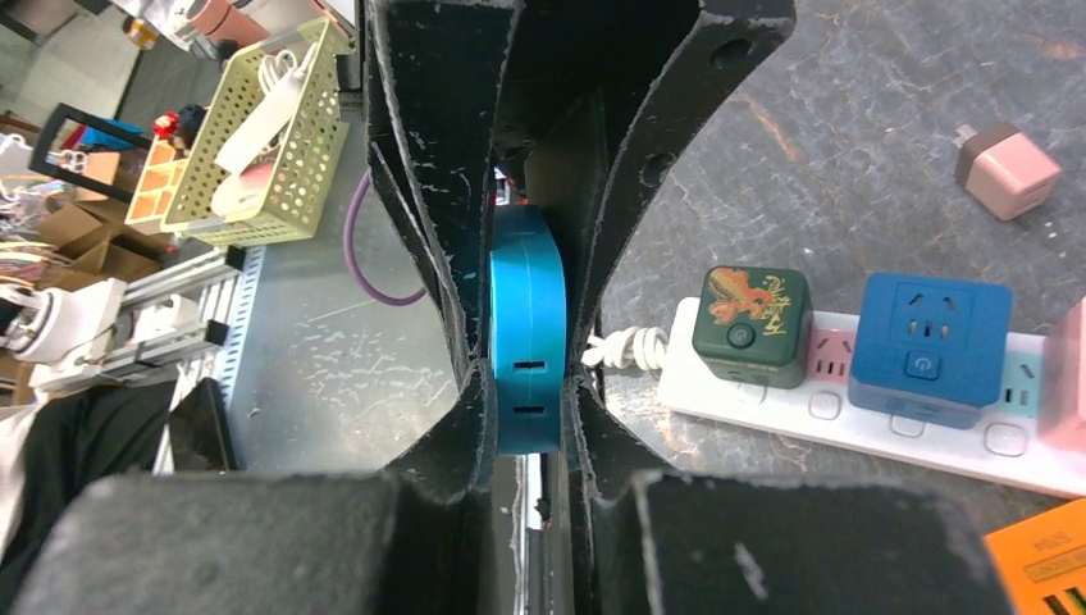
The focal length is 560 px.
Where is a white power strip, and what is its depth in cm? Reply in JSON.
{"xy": [996, 454], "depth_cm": 28.0}
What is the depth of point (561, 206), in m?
0.146
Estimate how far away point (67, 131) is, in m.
2.663
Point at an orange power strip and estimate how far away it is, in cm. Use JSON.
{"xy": [1039, 547], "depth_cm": 26.0}
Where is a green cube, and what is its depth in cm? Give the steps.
Location: (752, 327)
Endpoints: (745, 382), (760, 267)
Size in the image = sqrt((760 - 745)**2 + (382 - 267)**2) = 116 px
Physical size ~ 6.8 cm
Distance from the camera = focal length * physical size / size in the image = 560 * 6.8 / 116 = 32.8 cm
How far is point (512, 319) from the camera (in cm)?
12.3
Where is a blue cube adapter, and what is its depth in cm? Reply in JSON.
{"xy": [525, 262], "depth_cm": 12.8}
